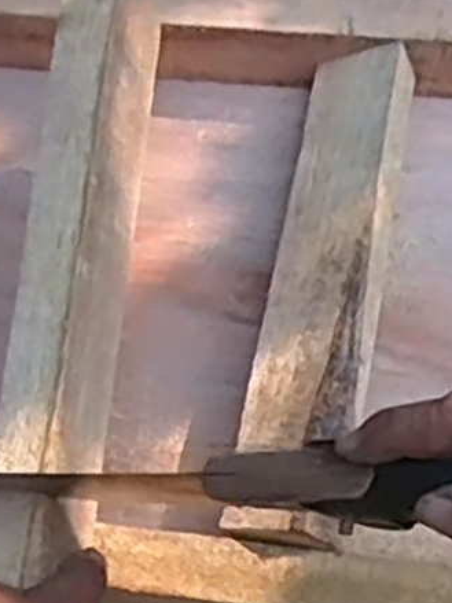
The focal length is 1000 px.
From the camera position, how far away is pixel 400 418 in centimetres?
34.9

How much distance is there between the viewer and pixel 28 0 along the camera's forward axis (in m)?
0.682

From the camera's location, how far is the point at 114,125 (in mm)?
564

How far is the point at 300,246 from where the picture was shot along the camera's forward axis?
24.66 inches

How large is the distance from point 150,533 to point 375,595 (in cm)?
12.6

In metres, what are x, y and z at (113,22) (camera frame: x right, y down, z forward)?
(-0.062, -0.150, 0.571)

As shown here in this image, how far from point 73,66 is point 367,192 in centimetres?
18.9

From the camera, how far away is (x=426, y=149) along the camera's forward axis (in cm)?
70.4

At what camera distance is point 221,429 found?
626 mm

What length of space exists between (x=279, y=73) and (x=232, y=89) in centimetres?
3.4

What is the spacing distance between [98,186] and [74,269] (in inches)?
1.96

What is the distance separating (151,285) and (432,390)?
0.191 meters

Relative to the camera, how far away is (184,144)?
0.713 m

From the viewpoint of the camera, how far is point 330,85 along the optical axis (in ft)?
2.257

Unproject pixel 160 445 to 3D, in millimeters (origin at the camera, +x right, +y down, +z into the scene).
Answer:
(-41, 89, 618)

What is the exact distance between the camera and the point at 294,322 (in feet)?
1.940

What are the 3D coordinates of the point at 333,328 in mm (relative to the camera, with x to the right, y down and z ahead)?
(60, 16, 578)
